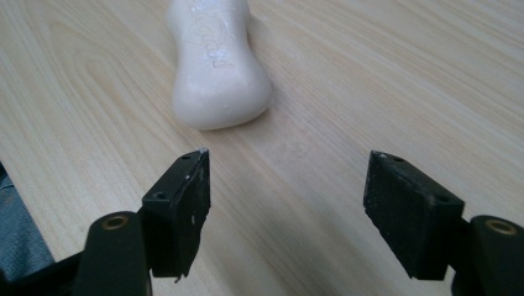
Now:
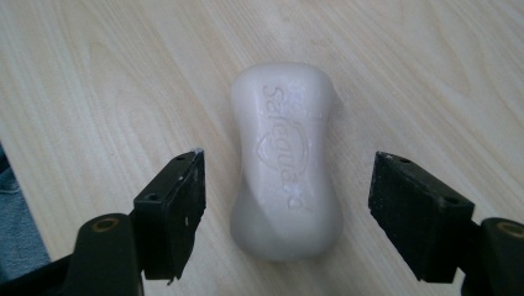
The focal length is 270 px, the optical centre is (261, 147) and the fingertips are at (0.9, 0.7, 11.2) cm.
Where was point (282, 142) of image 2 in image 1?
[204, 27]
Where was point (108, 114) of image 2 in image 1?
[68, 69]
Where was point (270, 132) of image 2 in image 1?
[193, 24]
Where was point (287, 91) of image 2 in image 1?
out of view
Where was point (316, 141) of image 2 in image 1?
[232, 23]
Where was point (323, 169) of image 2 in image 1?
[242, 42]
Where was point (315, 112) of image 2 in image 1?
[229, 6]
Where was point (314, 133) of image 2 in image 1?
[229, 19]
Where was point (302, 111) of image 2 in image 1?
[217, 6]
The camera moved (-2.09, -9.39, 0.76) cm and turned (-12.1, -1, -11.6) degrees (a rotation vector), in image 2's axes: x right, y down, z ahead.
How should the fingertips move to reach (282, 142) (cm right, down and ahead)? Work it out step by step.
Same point in image 1: (204, 27)
Lens distortion: small
With the camera's turn undone = (204, 27) rotated by (12.1, 1, 11.6) degrees = (236, -59)
Shift in y = -59 − 142 = -201 px
Pixels from centre = -59 − 147 = -206 px
Depth = (focal length × move down − pixels from centre × move ahead) ÷ shift = (270 × (-9.39) − (-206) × 0.76) ÷ (-201) = (-2535.3 − (-156.56)) ÷ (-201) = -2378.74 ÷ (-201) = 11.8 cm
Right of the camera = (x − centre x) × depth ÷ focal length = (282 − 261) × 11.8 ÷ 270 = 0.9 cm
Down from the camera = (y − centre y) × depth ÷ focal length = (142 − 147) × 11.8 ÷ 270 = -0.2 cm
Offset = (right, down, depth) − fingertips = (0.9, -0.2, 11.8) − (0.9, 0.7, 11.2) = (0.0, -0.9, 0.6) cm
Between the fingers? maybe
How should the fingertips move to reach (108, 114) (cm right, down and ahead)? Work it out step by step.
Same point in image 1: (68, 69)
Lens distortion: small
With the camera's turn undone = (68, 69) rotated by (12.1, 1, 11.6) degrees = (82, -38)
Shift in y = -38 − 114 = -152 px
Pixels from centre = -38 − 147 = -185 px
Depth = (focal length × move down − pixels from centre × move ahead) ÷ shift = (270 × (-9.39) − (-185) × 0.76) ÷ (-152) = (-2535.3 − (-140.6)) ÷ (-152) = -2394.7 ÷ (-152) = 15.8 cm
Right of the camera ≈ -9.1 cm
Down from the camera ≈ -2.0 cm
Offset = (right, down, depth) − fingertips = (-9.1, -2.0, 15.8) − (0.9, 0.7, 11.2) = (-10.0, -2.7, 4.6) cm
Between the fingers? no
